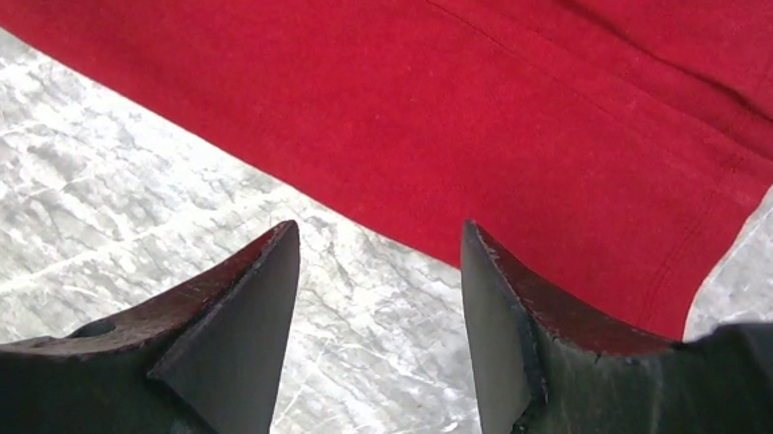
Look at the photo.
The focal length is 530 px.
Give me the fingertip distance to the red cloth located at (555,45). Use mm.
156
